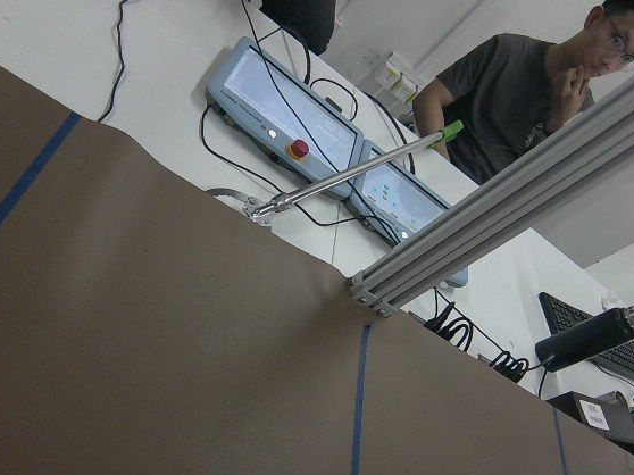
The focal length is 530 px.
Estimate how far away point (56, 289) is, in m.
0.435
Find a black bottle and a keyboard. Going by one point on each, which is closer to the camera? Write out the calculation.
Black bottle: at (602, 332), depth ≈ 102.6 cm
Keyboard: at (623, 360), depth ≈ 134.9 cm
Depths: 102.6 < 134.9
Closer to the camera: black bottle
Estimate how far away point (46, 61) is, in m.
0.684
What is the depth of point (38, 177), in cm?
47.5
